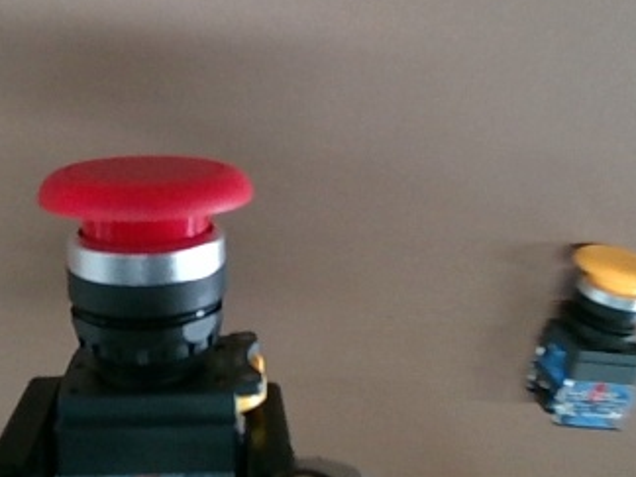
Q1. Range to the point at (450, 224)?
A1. roughly 0.357 m

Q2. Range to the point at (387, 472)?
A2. roughly 0.398 m

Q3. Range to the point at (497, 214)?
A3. roughly 0.361 m

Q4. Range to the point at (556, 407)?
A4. roughly 0.378 m

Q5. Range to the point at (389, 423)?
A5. roughly 0.389 m

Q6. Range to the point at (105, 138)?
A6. roughly 0.308 m

